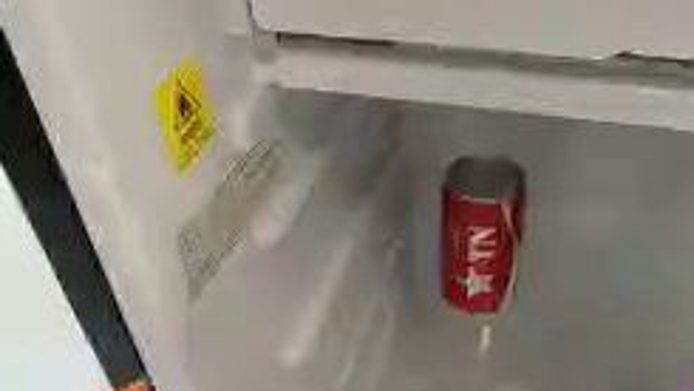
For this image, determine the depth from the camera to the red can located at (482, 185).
17.3 in
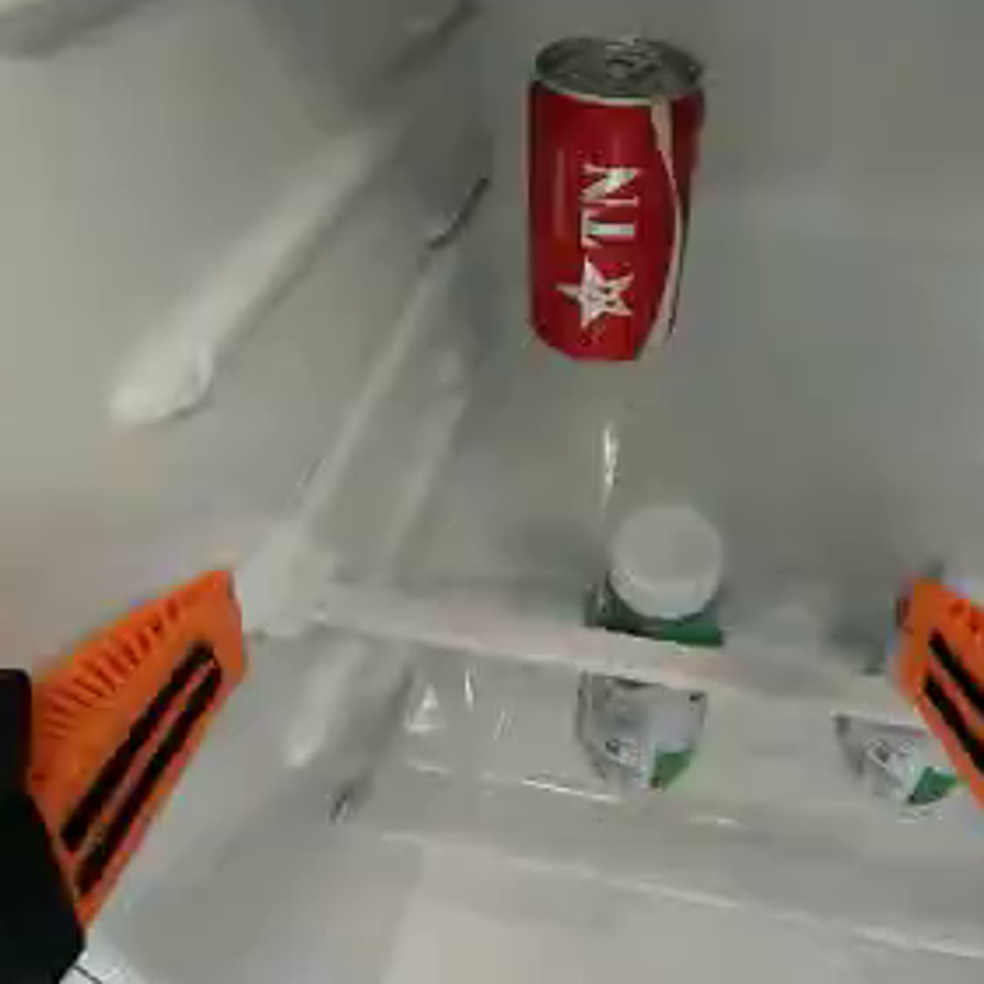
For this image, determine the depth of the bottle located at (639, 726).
13.3 in
